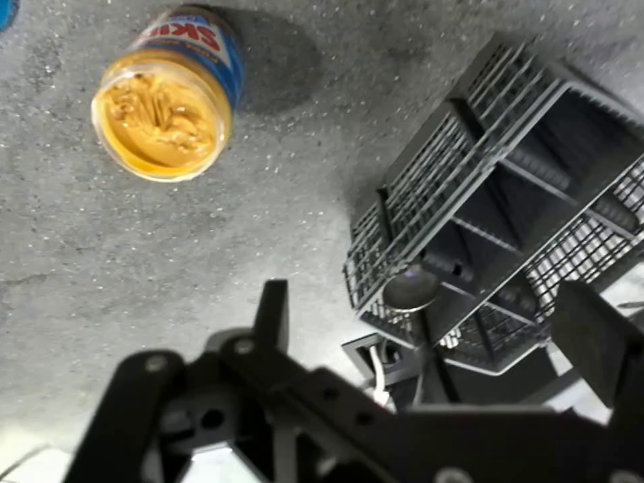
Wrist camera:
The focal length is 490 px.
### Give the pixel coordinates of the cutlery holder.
(430, 185)

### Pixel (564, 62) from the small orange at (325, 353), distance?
not found

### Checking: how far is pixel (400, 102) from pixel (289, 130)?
9.4cm

